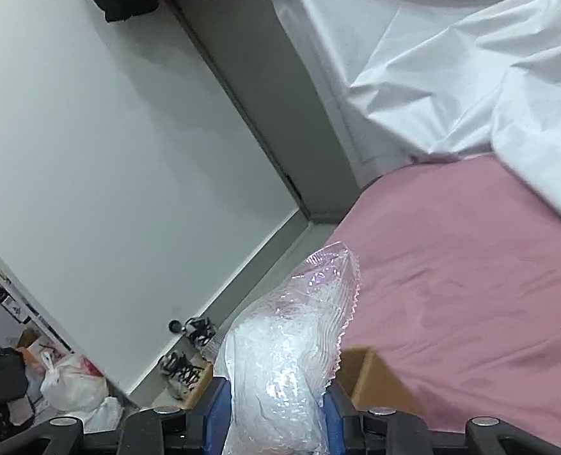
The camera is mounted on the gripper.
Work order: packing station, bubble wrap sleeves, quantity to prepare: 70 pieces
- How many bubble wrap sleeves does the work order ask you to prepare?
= 70 pieces
- From the camera's point of view, which is nearer: the spot located at (373, 384) or the point at (110, 63)?
= spot located at (373, 384)
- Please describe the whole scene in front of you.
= The view is tilted and shows a room with a pale wall on the left and a large pink fabric surface on the right, with white sheeting above it. A bundle of clear plastic is between the blue gripper fingers at the bottom, with a tan box-like object behind it. Shoes sit near the base of the wall, and white plastic bags are at the lower left.
- Measure the straight-line distance from the pink bed located at (552, 365) to the spot located at (373, 384). [mm] A rough figure will do. Number only.
= 135
- How far is the point at (139, 79) from where the picture was taken, in mm? A rough figure will do. Number only.
= 1384
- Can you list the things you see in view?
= I see a clear plastic bundle, a pink cloth-covered surface, white sheeting, a tan box-like object, a pair of shoes, white plastic bags and a pale wall.
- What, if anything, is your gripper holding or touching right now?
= The gripper appears to be holding a crinkly bundle of clear plastic wrap between its blue fingers.
- Need depth of the pink bed located at (552, 365) from the camera. [mm] A rough figure will do. Number only.
= 280
